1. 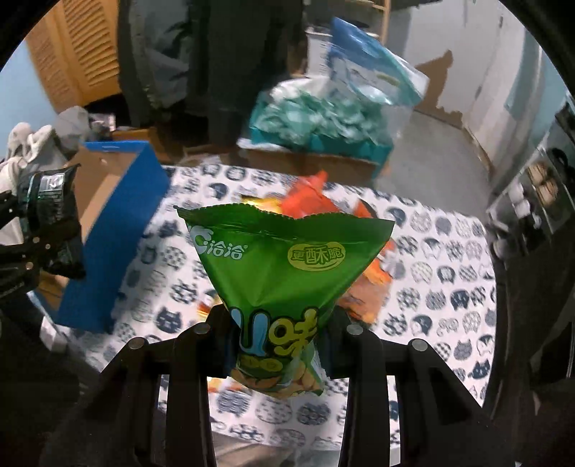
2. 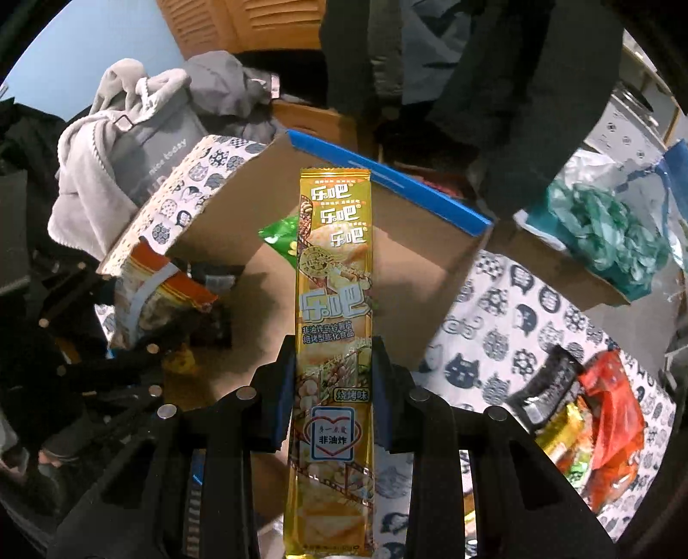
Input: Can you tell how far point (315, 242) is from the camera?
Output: Point (315, 242) lies at roughly 12.7 cm from the camera.
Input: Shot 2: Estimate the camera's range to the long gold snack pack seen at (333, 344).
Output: The photo places the long gold snack pack seen at (333, 344) at a depth of 10.7 cm.
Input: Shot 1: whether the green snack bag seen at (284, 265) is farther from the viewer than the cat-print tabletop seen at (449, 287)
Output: No
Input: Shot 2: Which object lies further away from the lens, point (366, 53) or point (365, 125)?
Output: Measured from the camera, the farther of point (366, 53) and point (365, 125) is point (365, 125).
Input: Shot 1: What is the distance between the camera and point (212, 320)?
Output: Point (212, 320) is at a depth of 8.5 cm.
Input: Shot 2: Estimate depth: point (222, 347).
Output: In camera coordinates, point (222, 347) has a depth of 28.7 cm.
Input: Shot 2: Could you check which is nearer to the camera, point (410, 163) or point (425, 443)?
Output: From the camera's viewpoint, the closer of point (410, 163) and point (425, 443) is point (425, 443).
